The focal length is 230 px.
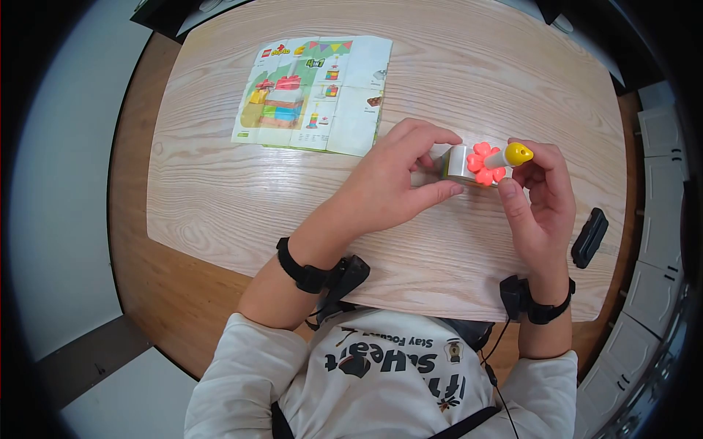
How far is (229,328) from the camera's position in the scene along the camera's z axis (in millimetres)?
246

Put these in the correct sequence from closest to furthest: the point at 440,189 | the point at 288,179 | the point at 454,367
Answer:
the point at 440,189 → the point at 454,367 → the point at 288,179

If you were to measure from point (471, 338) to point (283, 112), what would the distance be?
0.55 m

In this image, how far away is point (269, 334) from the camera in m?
0.25

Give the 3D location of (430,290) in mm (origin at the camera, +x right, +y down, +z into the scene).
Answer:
(106, 81, 297)

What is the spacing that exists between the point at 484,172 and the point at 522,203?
0.05 metres

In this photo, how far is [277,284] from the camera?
263 mm

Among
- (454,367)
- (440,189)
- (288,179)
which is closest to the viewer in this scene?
(440,189)

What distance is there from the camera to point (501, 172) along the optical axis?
176mm

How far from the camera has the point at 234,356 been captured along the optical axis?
0.20 meters

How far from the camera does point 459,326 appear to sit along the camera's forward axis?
406 mm

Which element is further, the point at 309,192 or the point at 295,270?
the point at 309,192

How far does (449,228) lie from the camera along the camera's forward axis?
280 millimetres

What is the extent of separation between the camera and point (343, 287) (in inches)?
11.04

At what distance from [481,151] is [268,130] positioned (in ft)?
0.95

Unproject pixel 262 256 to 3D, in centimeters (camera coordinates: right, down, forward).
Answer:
(-14.7, 3.9, 33.7)

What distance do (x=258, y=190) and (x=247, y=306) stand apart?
172 mm

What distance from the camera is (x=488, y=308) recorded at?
0.28m

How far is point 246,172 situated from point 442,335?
401 millimetres

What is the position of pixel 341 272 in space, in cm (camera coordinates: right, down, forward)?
(-1.6, 4.8, 26.6)

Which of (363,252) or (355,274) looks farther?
(363,252)

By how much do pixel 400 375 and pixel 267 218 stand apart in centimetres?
28.6
